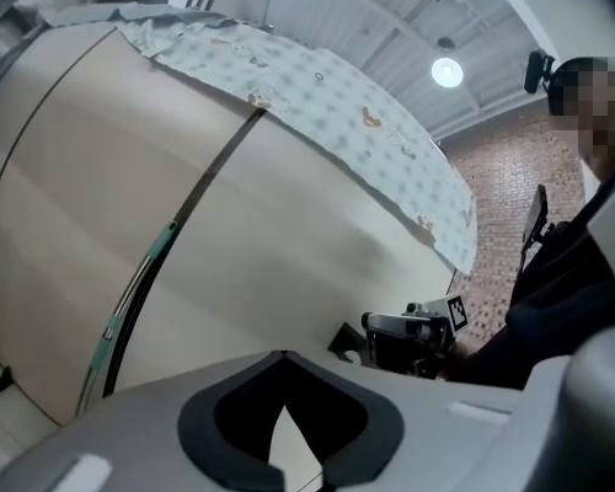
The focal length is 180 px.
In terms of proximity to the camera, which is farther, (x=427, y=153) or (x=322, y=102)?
(x=427, y=153)

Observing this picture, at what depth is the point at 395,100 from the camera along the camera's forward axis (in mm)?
584

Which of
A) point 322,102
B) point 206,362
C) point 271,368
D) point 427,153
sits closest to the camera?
point 271,368

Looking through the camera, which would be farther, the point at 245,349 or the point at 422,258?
the point at 422,258

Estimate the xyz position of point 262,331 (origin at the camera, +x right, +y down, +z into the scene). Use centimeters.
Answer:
(-10.6, 20.8, 41.2)

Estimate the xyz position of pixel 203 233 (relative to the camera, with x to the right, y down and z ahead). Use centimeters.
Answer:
(-23.6, -3.2, 38.3)

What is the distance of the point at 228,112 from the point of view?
1.387 feet

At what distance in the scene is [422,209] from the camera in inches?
21.48

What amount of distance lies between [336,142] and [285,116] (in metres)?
0.149

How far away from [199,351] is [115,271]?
0.292 meters

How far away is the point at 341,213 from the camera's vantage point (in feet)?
1.603

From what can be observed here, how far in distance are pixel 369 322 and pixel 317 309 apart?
0.225m

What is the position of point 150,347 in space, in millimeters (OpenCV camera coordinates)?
(-379, 247, 318)

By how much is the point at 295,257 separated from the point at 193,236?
0.809 ft

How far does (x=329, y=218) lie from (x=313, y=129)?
0.789ft

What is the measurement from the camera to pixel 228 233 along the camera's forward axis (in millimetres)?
400

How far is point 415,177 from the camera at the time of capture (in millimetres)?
556

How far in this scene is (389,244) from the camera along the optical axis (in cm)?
53.6

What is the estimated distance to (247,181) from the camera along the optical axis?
420 millimetres

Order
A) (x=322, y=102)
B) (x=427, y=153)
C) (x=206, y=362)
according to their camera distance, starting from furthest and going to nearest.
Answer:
(x=427, y=153) > (x=322, y=102) > (x=206, y=362)

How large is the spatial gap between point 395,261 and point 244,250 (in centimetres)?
43.4

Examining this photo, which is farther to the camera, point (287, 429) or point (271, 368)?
point (287, 429)

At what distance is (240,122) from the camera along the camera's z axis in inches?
16.98
